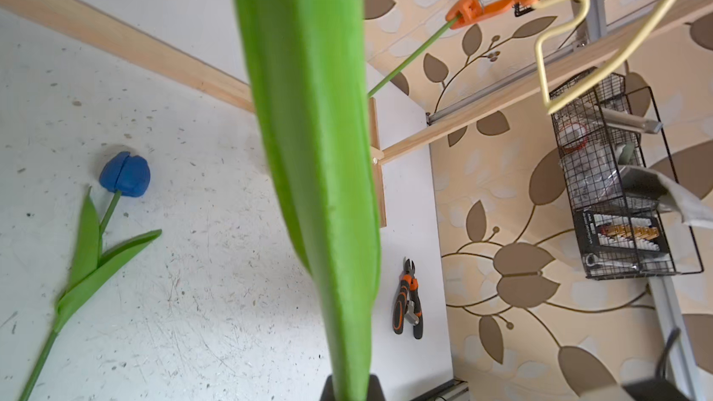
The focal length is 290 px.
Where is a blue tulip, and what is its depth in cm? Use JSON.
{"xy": [125, 174], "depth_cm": 27.5}
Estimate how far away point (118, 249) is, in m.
0.275
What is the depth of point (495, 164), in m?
0.797
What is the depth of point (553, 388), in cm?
64.1
